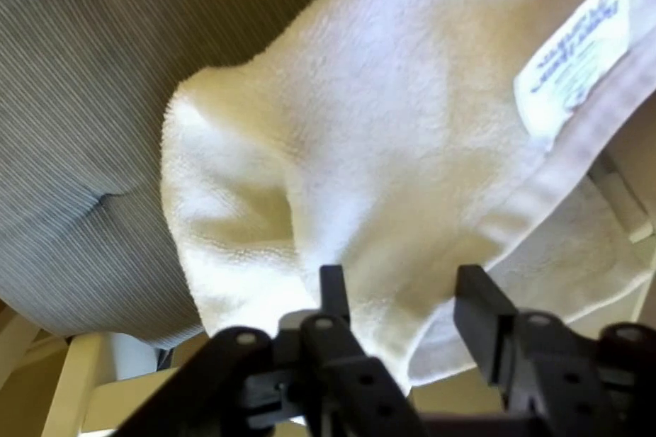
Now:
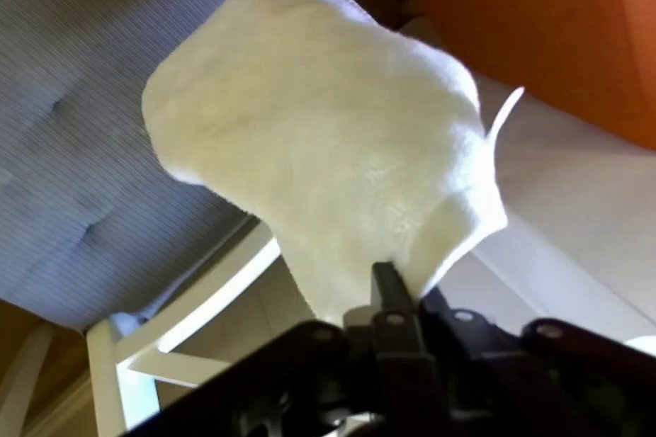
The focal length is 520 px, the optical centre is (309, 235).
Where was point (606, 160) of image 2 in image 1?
out of view
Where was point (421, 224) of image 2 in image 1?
moved
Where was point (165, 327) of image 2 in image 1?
hidden
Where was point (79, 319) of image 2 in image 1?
[59, 325]
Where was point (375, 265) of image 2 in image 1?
moved
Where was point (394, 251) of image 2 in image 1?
moved
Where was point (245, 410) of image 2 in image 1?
on the gripper
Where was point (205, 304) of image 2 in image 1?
hidden
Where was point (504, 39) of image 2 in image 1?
out of view
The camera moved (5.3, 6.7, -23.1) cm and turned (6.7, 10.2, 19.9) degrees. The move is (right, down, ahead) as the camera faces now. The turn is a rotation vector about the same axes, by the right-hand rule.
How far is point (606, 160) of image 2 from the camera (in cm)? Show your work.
Match in image 1: out of view, so can't triangulate
Depth ~ 49.1 cm
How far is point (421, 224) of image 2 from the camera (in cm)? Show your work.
Match in image 1: it moved, so can't triangulate
Depth ~ 15.3 cm
